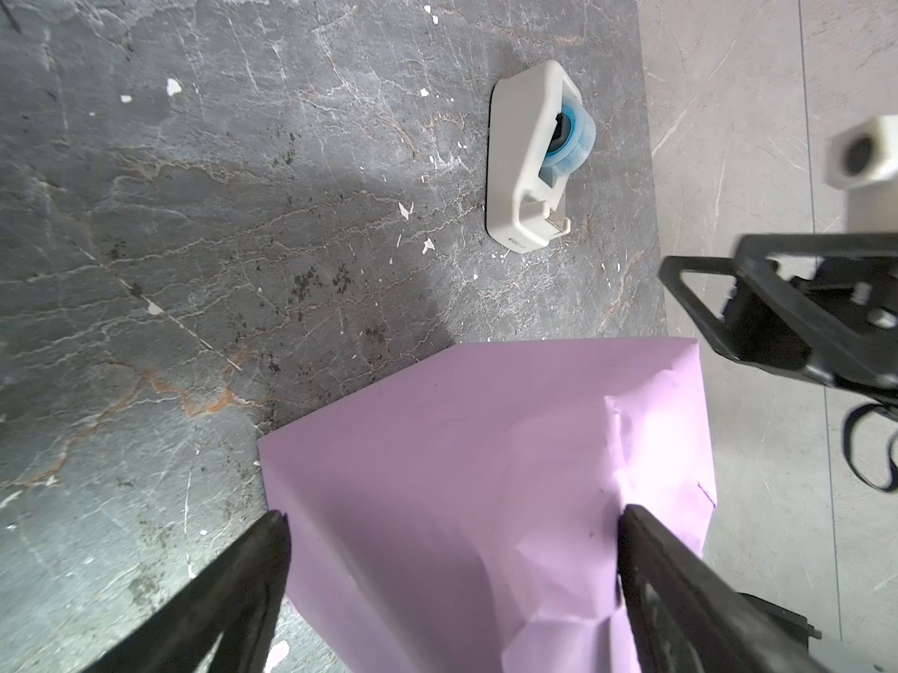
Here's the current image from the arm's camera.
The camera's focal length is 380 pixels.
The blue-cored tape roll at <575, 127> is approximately 2.7 cm in width.
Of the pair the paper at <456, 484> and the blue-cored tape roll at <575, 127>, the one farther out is the blue-cored tape roll.
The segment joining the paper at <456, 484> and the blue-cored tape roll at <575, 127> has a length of 24.4 cm.
